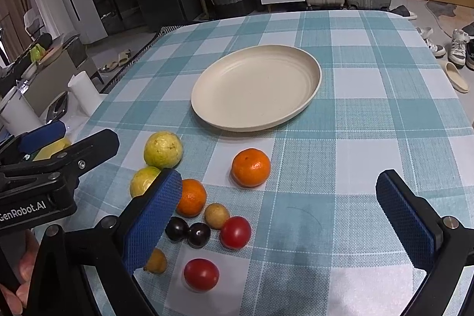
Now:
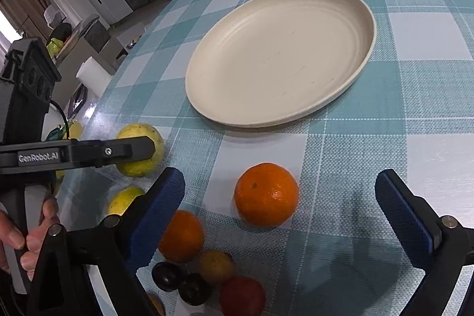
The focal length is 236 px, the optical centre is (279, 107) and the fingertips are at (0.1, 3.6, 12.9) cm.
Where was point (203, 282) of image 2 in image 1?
[206, 227]
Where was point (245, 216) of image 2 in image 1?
[237, 180]
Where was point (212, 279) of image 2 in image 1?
[214, 221]
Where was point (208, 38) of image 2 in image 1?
[206, 73]
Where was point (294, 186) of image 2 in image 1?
[269, 161]
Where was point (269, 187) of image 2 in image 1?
[255, 159]
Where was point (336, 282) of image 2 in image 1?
[296, 220]
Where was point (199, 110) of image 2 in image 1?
[204, 119]
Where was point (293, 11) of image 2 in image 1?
[268, 62]
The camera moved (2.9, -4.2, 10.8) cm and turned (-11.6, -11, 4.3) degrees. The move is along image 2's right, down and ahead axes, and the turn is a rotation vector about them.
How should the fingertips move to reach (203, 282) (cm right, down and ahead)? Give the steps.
Same point in image 1: (206, 227)
Lens distortion: too large to triangulate
Depth ≈ 11.9 cm
Right of the camera ≈ -5.1 cm
Down from the camera ≈ 11.6 cm
Offset = (right, down, depth) − fingertips = (-5.1, 11.6, 11.9) − (0.1, 3.6, 12.9) = (-5.2, 8.0, -1.0) cm
Between the fingers? no
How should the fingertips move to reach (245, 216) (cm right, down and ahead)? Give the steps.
Same point in image 1: (237, 180)
Lens distortion: large, but it has little effect on this depth
Corrected for the turn = (237, 180) rotated by (11.6, 11, -4.3) degrees = (287, 130)
Disparity in y = 130 − 216 = -86 px
Pixels from centre = 130 − 107 = 23 px
Depth = (focal length × move down − pixels from centre × move ahead) / disparity = (236 × (-4.2) − 23 × 10.8) / (-86) = (-991.2 − 248.4) / (-86) = -1239.6 / (-86) = 14.4 cm
Right of the camera ≈ -2.3 cm
Down from the camera ≈ 7.2 cm
Offset = (right, down, depth) − fingertips = (-2.3, 7.2, 14.4) − (0.1, 3.6, 12.9) = (-2.4, 3.6, 1.5) cm
Between the fingers? no
